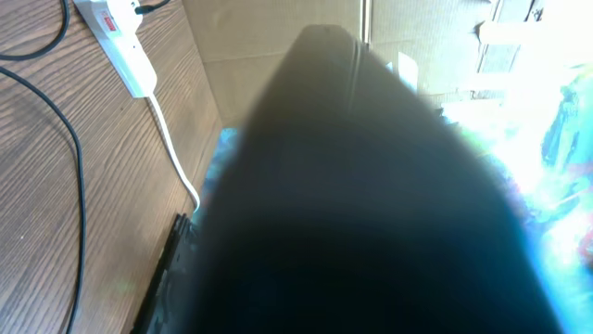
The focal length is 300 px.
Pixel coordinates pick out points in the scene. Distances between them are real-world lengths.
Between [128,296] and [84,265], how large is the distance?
3.98 inches

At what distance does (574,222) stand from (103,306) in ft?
5.410

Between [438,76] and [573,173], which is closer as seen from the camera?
[438,76]

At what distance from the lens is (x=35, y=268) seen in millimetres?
300

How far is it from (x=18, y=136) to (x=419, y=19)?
0.790 m

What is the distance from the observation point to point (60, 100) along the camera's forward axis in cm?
34.6

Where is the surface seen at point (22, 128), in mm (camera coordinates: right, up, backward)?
(-276, 39, -299)

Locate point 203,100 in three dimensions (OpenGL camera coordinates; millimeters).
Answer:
(-245, 175, -786)

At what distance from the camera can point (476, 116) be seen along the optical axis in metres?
0.921

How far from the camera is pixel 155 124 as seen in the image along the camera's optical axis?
54.5cm

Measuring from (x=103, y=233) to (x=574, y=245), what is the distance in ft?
5.906

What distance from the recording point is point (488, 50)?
30.79 inches

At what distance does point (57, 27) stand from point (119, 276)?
1.069 ft

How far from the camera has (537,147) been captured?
1.010 metres

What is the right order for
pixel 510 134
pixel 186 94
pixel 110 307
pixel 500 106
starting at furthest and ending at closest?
1. pixel 510 134
2. pixel 500 106
3. pixel 186 94
4. pixel 110 307

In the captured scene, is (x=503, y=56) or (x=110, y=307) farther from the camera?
(x=503, y=56)

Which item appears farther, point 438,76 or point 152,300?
point 438,76

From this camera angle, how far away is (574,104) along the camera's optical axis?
2.965ft

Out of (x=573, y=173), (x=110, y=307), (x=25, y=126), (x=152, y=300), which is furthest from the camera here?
(x=573, y=173)

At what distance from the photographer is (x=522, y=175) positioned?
1.094 meters

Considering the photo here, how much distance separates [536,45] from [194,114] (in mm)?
895

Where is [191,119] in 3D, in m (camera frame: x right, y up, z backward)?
(-0.248, 0.113, -0.703)

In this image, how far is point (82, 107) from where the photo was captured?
1.242ft
